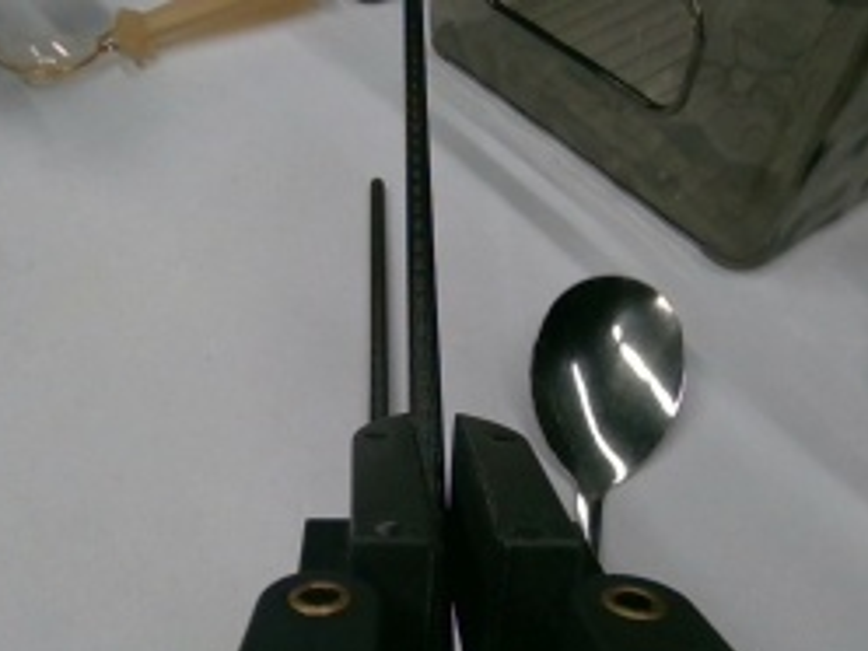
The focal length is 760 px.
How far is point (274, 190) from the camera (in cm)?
24.6
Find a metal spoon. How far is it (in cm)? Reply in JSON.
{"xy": [607, 369], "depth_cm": 17.8}
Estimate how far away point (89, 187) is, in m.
0.257
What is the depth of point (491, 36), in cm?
24.2
